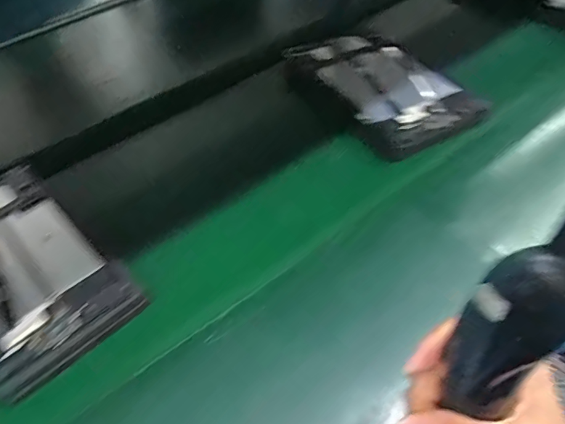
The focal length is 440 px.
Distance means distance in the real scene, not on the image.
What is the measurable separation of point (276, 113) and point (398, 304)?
1.394 ft

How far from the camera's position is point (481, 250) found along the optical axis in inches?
18.64

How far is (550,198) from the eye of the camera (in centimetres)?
52.3

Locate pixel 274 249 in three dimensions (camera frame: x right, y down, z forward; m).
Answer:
(-0.011, 0.045, 0.498)

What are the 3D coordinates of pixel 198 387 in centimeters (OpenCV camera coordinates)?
(-9.7, 20.4, 47.7)

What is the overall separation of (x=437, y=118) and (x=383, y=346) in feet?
0.932

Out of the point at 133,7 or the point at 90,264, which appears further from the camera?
the point at 133,7

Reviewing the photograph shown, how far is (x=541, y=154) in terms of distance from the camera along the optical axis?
0.541 m

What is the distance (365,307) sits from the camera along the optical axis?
48.6 centimetres

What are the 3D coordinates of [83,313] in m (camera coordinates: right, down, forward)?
(-0.180, 0.092, 0.371)

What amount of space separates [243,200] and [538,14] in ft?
1.857

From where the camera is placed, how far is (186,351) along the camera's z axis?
1.589 feet

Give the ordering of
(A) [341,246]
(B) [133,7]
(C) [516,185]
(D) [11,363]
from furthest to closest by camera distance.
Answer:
(B) [133,7]
(C) [516,185]
(A) [341,246]
(D) [11,363]

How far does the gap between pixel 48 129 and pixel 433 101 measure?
1076 millimetres

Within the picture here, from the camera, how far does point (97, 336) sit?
362 mm

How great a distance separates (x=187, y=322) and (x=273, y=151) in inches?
16.44

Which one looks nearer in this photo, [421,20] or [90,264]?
[90,264]

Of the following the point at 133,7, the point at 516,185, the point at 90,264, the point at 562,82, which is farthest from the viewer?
the point at 133,7

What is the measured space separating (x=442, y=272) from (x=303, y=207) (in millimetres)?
155

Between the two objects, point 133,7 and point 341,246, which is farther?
point 133,7

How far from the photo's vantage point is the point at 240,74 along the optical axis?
750mm

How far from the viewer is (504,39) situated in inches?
32.72

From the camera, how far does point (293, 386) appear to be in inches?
19.28
